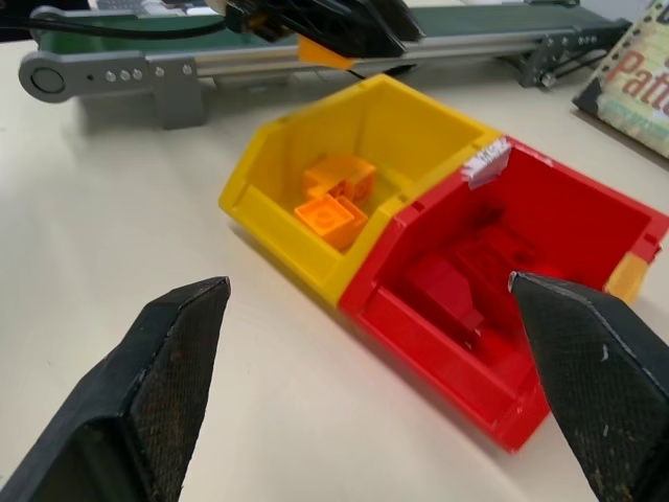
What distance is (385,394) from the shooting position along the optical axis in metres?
0.24

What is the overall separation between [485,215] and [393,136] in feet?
0.34

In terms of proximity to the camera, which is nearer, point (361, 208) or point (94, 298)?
point (94, 298)

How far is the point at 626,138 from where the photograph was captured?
0.48 metres

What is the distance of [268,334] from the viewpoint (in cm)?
25.9

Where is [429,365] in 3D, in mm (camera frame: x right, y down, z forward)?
(54, 62, 221)

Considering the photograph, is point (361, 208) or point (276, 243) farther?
point (361, 208)

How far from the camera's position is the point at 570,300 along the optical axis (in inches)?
3.11

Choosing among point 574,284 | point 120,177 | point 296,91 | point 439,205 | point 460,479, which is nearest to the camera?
point 574,284

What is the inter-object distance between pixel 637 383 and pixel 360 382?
0.19 meters

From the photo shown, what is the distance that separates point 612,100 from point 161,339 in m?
0.57

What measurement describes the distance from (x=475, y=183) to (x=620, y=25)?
0.45 metres

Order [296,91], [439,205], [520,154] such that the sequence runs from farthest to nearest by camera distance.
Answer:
[296,91] > [520,154] > [439,205]

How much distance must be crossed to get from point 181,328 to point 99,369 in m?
0.01

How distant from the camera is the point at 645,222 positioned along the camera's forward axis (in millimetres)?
259

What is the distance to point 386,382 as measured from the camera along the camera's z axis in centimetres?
24.4

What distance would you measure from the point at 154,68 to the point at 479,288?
318mm

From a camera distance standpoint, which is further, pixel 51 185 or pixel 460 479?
pixel 51 185

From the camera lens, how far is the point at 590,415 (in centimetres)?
7.1

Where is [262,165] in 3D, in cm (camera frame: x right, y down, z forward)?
(-4.6, -5.9, 28.7)

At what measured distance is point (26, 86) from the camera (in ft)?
1.07

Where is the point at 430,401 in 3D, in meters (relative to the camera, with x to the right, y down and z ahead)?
(0.059, 0.087, 0.239)

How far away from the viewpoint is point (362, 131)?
1.173 feet
